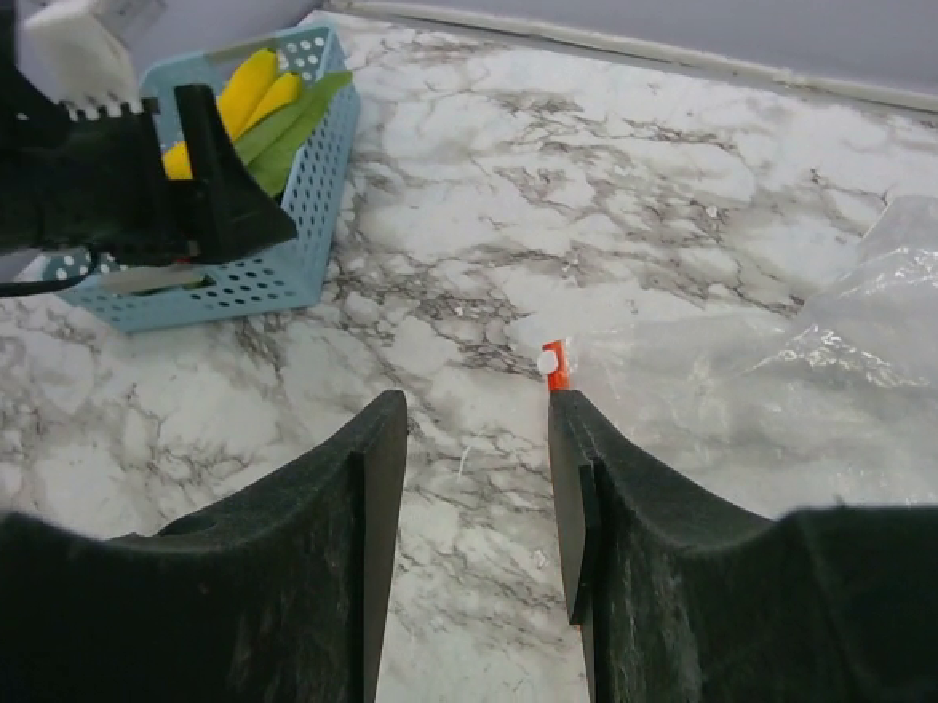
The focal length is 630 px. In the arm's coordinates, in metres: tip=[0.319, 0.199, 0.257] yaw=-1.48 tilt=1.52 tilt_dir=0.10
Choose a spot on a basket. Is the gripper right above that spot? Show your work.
Basket: at (282, 278)
Going straight down, the gripper lands at: (590, 615)
Gap right in the image ≈ -0.205 m
Gap up in the image ≈ 0.237 m
Image right, in the arm's axes = (cos(yaw), sin(yaw)) = (cos(-1.48), sin(-1.48)) = (0.091, -0.996)
Image up, in the arm's axes = (-sin(yaw), cos(yaw)) = (0.996, 0.091)
Move = gap right * image right + gap up * image up = -0.205 * (0.091, -0.996) + 0.237 * (0.996, 0.091) = (0.217, 0.226) m
New position = tip + move = (0.319, 0.199) + (0.217, 0.226) = (0.536, 0.425) m
Length of the move = sqrt(0.217^2 + 0.226^2) = 0.313 m
Lined up (within 0.02 m)? 0.313 >= 0.02, so no
